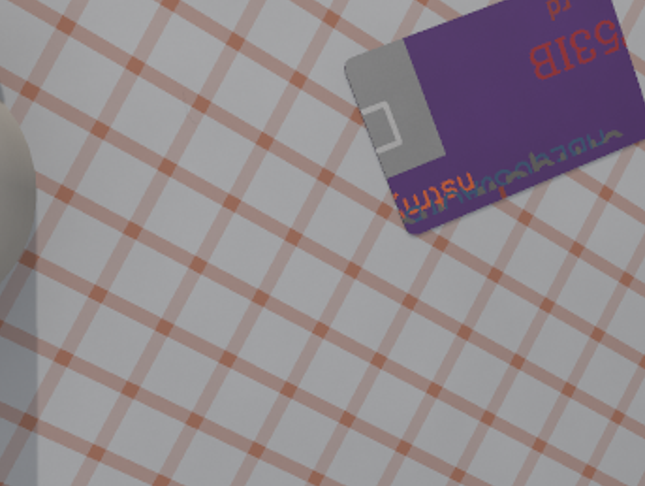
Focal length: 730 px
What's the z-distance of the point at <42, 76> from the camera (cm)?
20.3 cm

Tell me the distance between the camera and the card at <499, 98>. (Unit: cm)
22.2 cm

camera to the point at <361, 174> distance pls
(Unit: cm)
21.6 cm

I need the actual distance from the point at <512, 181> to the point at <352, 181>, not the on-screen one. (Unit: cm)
4.9 cm

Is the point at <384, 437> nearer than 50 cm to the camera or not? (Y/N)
Y

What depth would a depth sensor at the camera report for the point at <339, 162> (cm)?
21.5 cm

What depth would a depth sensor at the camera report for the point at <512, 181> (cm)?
22.2 cm

